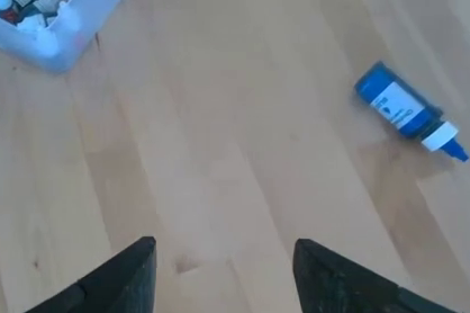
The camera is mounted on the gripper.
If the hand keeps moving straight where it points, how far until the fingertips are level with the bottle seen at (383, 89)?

~25.1 cm.

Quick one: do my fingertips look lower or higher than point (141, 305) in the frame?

Higher.

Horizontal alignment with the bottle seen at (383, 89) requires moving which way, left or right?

Right.

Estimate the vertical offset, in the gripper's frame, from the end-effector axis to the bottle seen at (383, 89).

Up 3.4 cm.

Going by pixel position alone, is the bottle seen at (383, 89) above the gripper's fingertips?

Yes.

